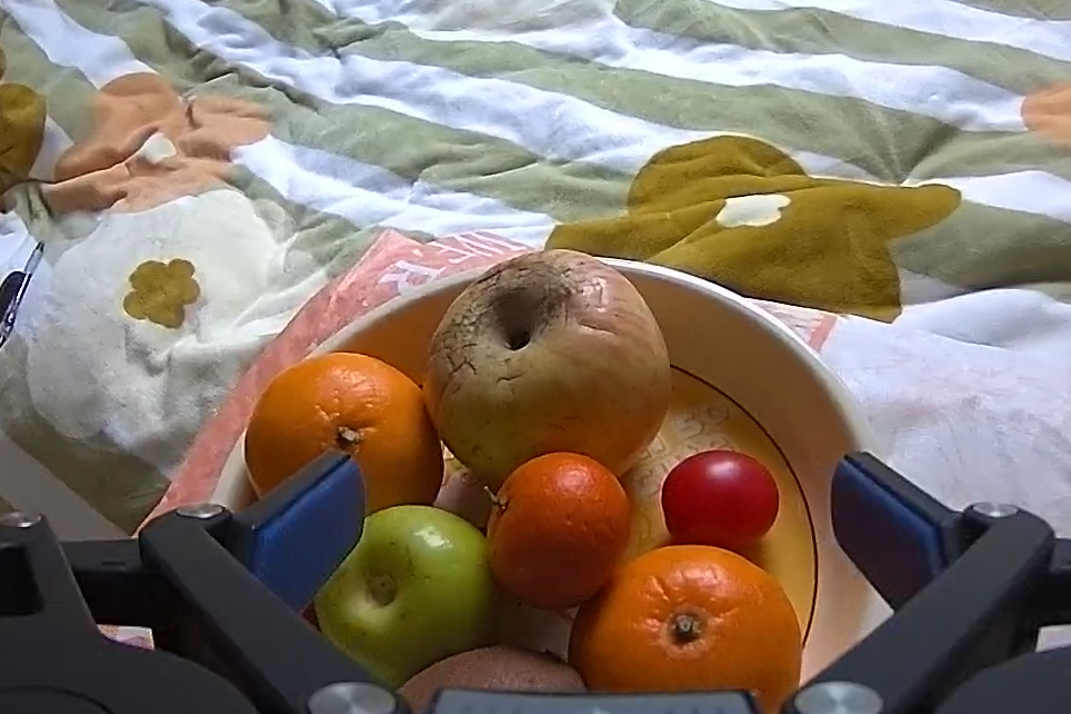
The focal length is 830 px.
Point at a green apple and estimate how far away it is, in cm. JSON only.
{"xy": [411, 595], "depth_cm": 18.7}
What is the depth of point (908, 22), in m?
0.762
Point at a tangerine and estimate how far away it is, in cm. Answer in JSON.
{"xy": [559, 525], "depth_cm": 18.9}
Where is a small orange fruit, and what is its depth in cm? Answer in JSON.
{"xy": [682, 621], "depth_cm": 17.8}
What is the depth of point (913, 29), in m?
0.754
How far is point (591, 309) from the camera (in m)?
0.226
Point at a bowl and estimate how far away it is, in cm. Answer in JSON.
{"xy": [750, 389], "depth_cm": 25.9}
